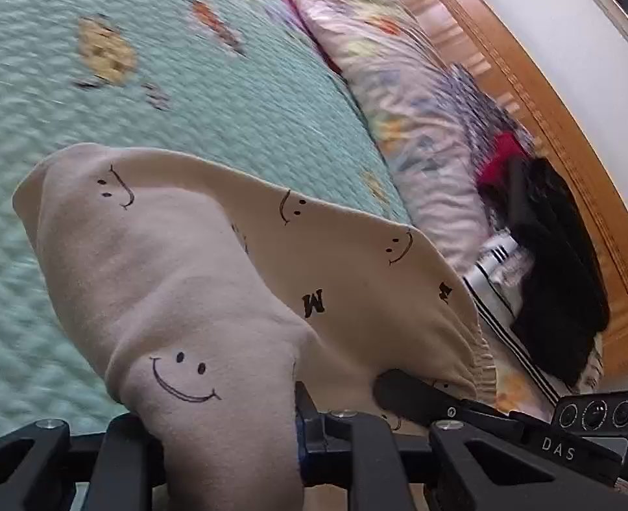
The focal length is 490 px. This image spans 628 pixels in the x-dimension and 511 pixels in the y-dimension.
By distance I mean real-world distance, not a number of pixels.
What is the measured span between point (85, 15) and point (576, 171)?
4.500 ft

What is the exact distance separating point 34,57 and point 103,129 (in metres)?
0.08

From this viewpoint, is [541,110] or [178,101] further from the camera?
[541,110]

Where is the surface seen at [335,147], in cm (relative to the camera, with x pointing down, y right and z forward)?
(-17.7, 3.8, 78.6)

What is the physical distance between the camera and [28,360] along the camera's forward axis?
0.20 meters

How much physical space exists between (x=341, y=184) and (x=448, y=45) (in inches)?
43.83

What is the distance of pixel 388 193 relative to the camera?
36.27 inches

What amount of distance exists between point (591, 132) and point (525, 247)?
2.863 ft

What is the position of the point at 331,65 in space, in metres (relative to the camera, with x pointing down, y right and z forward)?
(-0.457, 0.050, 1.117)

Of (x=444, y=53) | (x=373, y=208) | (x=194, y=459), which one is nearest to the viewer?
(x=194, y=459)

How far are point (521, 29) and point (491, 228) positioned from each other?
3.452ft

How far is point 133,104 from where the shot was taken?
0.38 m

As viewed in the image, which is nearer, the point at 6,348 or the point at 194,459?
the point at 194,459

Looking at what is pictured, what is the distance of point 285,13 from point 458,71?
1.431 feet

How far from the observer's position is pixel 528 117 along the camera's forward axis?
1386 millimetres

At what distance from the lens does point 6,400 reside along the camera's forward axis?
6.96 inches

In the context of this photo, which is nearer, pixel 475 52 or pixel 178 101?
pixel 178 101

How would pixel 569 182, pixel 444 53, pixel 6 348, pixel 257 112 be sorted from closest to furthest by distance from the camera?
pixel 6 348
pixel 257 112
pixel 569 182
pixel 444 53

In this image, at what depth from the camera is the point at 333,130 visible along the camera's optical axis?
0.82m

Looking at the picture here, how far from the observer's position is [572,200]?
34.60 inches

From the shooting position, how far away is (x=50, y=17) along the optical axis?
333mm

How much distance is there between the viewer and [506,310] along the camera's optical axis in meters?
0.82

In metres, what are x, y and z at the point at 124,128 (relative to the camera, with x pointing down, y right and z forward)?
(-0.101, -0.145, 0.350)
